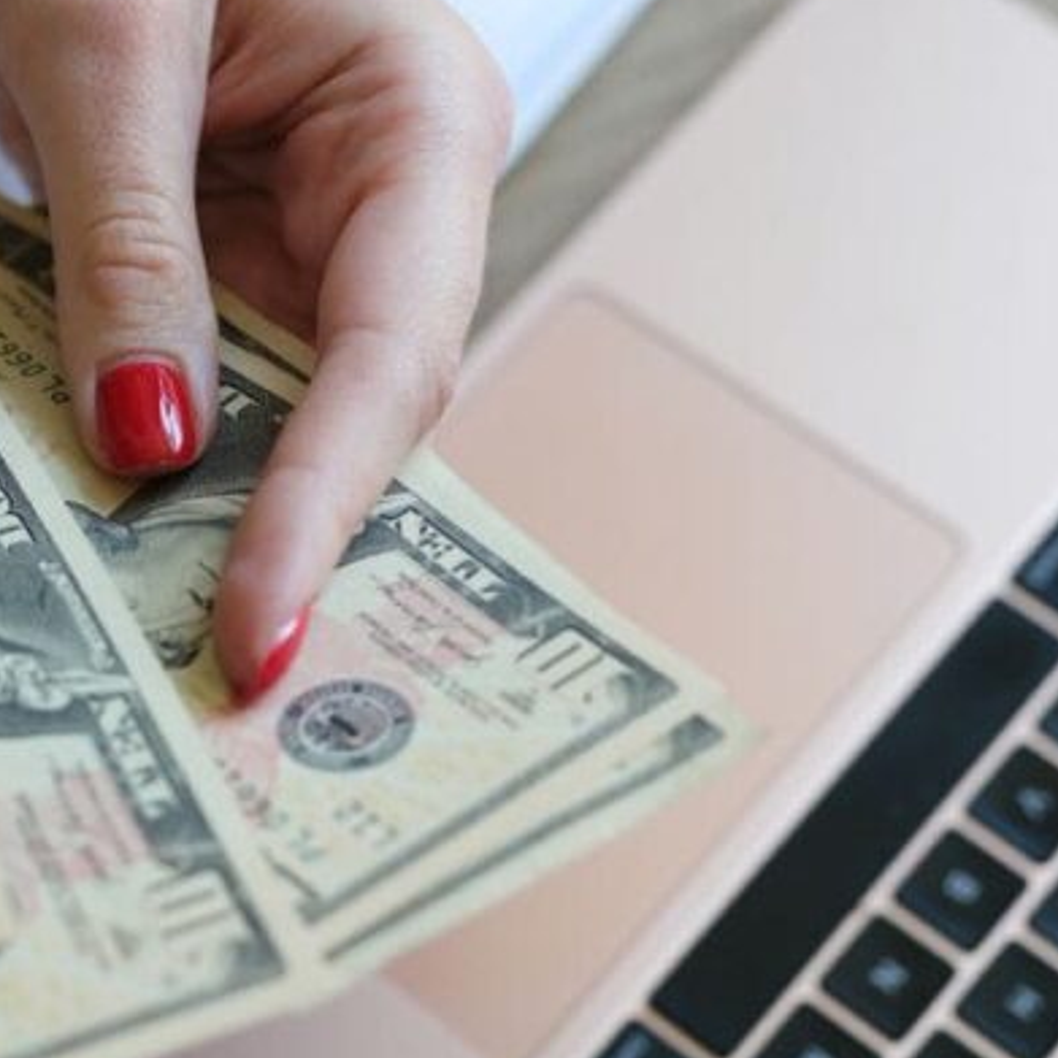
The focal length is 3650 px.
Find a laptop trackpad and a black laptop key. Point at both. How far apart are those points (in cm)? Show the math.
Laptop trackpad: pixel (685, 575), depth ≈ 56.6 cm
Black laptop key: pixel (859, 829), depth ≈ 54.2 cm
Difference in the image plane ≈ 4.5 cm
Depth difference = 56.6 - 54.2 = 2.4 cm
Total distance = √(difference in the image plane² + depth difference²) = √(4.5² + 2.4²) = 5.1 cm
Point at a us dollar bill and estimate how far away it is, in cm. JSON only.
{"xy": [33, 767], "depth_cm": 47.8}
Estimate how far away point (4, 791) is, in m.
0.476
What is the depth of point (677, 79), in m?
0.609
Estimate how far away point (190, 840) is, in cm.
47.1
